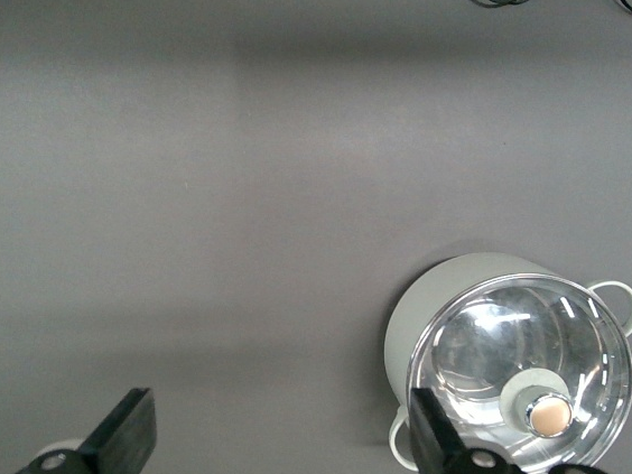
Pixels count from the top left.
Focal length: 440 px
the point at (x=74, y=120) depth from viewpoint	53.3 cm
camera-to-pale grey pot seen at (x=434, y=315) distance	44.7 cm
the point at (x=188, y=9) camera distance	52.5 cm
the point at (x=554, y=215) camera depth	57.3 cm
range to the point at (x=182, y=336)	57.0 cm
